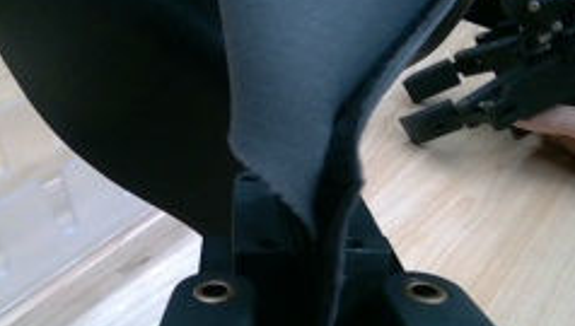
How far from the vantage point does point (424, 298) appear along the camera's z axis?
79 mm

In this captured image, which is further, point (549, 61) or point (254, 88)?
point (549, 61)

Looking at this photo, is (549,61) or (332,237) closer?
(332,237)

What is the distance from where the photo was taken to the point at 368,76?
7.6 cm

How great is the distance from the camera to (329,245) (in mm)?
73

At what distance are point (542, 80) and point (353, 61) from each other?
1.238ft

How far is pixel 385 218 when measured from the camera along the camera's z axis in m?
0.39

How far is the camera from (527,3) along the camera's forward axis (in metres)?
0.39

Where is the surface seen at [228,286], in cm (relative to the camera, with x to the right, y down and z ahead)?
(-0.9, 1.8, 7.7)

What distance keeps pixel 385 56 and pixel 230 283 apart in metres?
0.04

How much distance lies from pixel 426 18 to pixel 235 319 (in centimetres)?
5.0

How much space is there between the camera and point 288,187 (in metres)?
0.08

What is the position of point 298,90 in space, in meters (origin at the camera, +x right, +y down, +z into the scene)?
(0.001, -0.010, 0.071)

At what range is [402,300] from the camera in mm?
77

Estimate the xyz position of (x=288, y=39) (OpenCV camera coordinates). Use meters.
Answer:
(0.000, -0.016, 0.068)

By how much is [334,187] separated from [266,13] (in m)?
0.03

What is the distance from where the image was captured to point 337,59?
0.234 feet

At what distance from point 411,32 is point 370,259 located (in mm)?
35

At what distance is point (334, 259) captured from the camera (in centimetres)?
7.3

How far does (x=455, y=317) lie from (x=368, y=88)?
33mm
